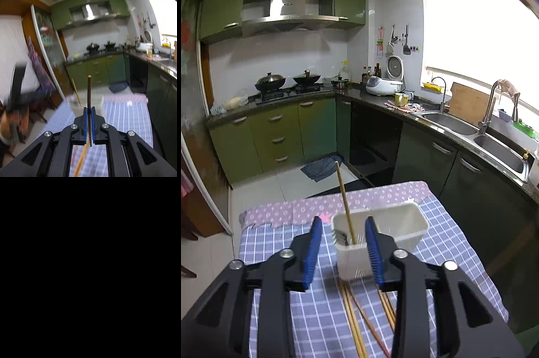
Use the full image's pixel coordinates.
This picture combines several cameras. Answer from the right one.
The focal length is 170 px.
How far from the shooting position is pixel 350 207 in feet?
1.54

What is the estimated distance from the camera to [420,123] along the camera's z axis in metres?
0.87

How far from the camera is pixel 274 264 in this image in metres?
0.07

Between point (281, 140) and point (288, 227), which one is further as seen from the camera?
point (281, 140)

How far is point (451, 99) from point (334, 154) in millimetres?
1417

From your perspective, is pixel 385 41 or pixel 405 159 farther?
pixel 385 41

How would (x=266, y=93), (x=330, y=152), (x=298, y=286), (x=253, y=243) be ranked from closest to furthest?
(x=298, y=286), (x=253, y=243), (x=266, y=93), (x=330, y=152)

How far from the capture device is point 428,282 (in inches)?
2.64

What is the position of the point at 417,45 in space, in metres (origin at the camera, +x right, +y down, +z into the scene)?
(0.567, -1.215, 1.133)

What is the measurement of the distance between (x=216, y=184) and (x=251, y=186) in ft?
1.58

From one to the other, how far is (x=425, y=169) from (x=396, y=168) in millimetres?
264

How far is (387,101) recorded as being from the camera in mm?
1219

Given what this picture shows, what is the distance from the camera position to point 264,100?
1.30 metres

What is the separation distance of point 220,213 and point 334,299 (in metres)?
1.19

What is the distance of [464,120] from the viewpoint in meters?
1.04

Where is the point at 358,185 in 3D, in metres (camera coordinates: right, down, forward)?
(-0.012, 0.063, 1.659)

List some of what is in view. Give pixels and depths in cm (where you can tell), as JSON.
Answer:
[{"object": "white utensil holder", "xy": [400, 223], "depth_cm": 28.5}, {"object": "table", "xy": [278, 247]}]

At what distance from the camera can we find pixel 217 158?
1.21 meters
